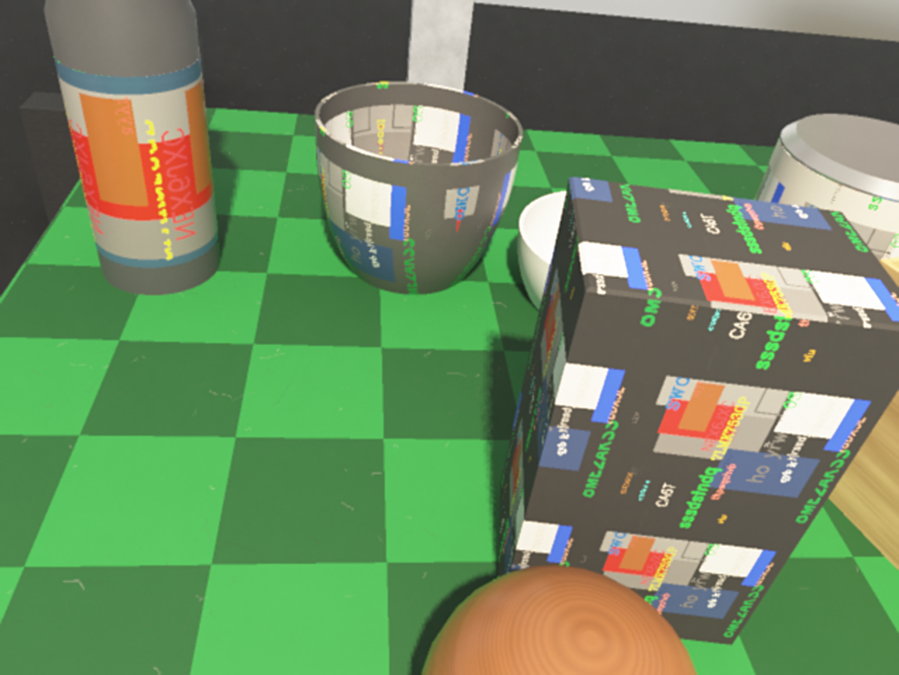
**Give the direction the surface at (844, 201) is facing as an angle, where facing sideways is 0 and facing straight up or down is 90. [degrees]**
0

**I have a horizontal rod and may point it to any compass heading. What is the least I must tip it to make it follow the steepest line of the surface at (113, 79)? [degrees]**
89

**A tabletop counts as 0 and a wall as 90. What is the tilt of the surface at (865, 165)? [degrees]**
0

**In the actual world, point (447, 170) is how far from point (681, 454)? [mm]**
167

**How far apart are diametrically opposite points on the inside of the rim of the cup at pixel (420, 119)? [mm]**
91

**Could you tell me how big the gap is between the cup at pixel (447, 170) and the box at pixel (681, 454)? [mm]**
106

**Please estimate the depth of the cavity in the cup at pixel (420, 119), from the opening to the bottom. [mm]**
72

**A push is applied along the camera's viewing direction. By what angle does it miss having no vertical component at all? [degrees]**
38

